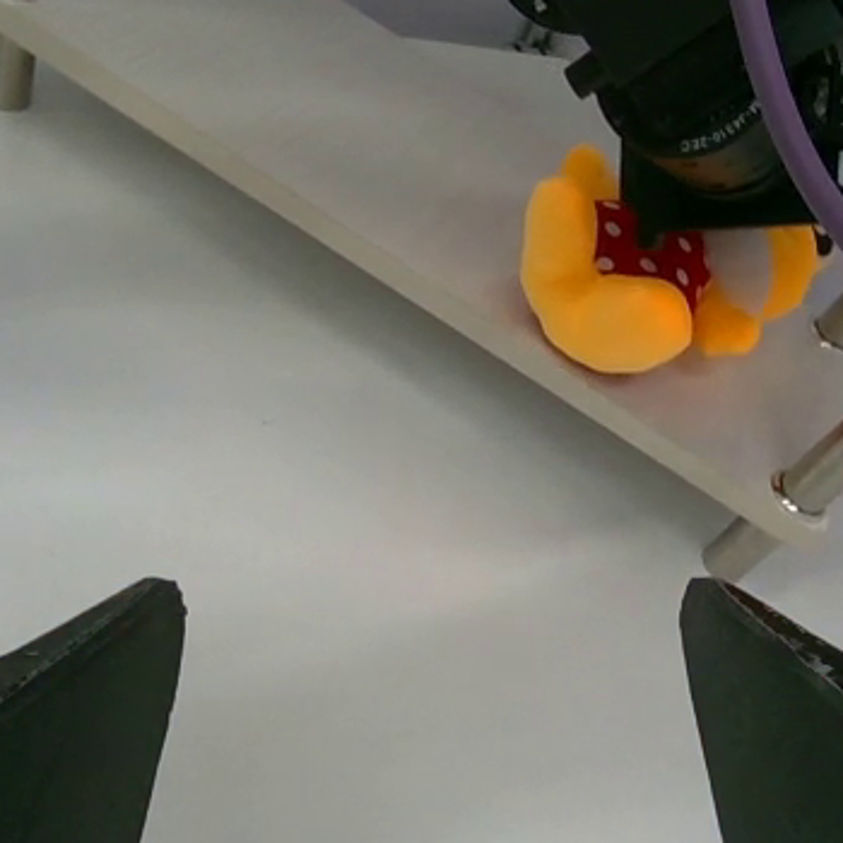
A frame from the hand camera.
Question: Quick one: lateral offset from the jaws to the yellow toy @ [625, 307]?
Answer: Right by 7.9 centimetres.

Question: Along the gripper's forward direction, how far do the fingertips have left to the yellow toy @ [625, 307]?
Answer: Roughly 24.2 centimetres.

